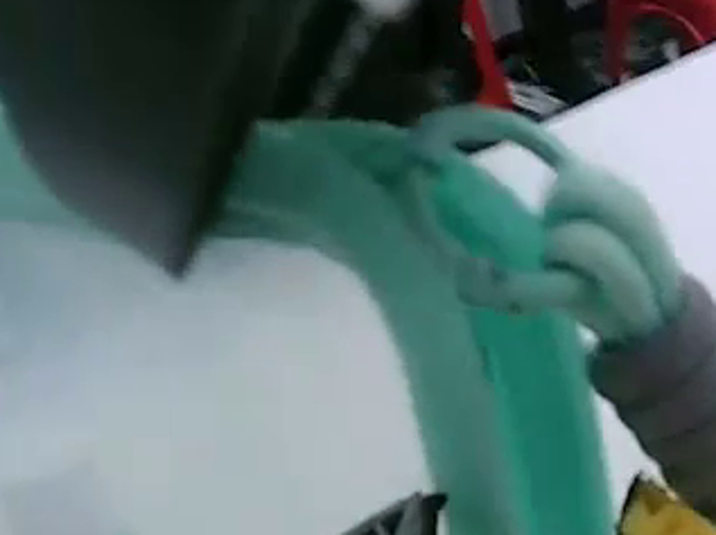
The camera is separated from pixel (669,348) by 12.1 centimetres.
The z-distance from the camera to pixel (403,520) is 12.8 centimetres.
Looking through the camera, pixel (629,127) is about 56.0 centimetres away.
